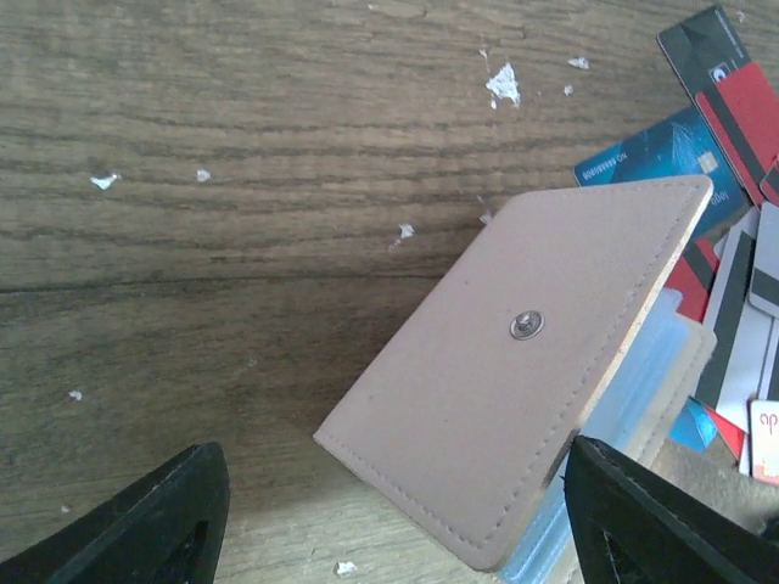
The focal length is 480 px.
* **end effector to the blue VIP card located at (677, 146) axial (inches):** 6.1
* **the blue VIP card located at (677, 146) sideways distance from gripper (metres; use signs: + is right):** +0.129
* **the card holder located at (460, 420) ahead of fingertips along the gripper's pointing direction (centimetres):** 1.4
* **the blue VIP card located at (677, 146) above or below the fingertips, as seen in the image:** above
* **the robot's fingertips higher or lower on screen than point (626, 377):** lower
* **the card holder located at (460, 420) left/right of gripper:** right
